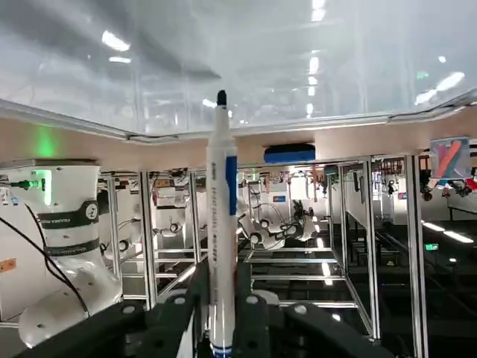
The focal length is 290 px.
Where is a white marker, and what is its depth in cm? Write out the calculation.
Pixel: (220, 149)
Edge pixels: (207, 224), (236, 224)
Size in pixels = 236 - 207 = 29 px
Real size: about 1.4 cm
Depth = focal length * real size / size in pixels = 290 * 1.4 / 29 = 14.0 cm
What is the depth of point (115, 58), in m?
0.112
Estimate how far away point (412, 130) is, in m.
0.457
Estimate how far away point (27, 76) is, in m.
0.121
